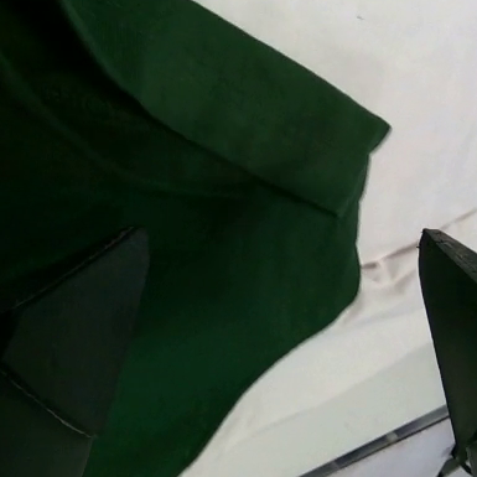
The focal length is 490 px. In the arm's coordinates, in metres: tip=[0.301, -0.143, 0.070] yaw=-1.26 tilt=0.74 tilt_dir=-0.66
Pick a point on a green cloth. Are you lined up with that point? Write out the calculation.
Green cloth: at (88, 105)
Where the gripper would land, going straight down: (207, 180)
Gap right in the picture ~ -0.036 m
Gap up in the picture ~ 0.037 m
Picture right, in the arm's axes = (cos(yaw), sin(yaw)) = (cos(-1.26), sin(-1.26)) = (0.306, -0.952)
Picture up, in the arm's axes = (-sin(yaw), cos(yaw)) = (0.952, 0.306)
Move = gap right * picture right + gap up * picture up = -0.036 * (0.306, -0.952) + 0.037 * (0.952, 0.306) = (0.024, 0.046) m
Goal = tip + move = (0.301, -0.143) + (0.024, 0.046) = (0.325, -0.097) m
Distance to move = sqrt(0.024**2 + 0.046**2) = 0.052 m
Lined up (within 0.02 m)? 0.052 >= 0.02, so no
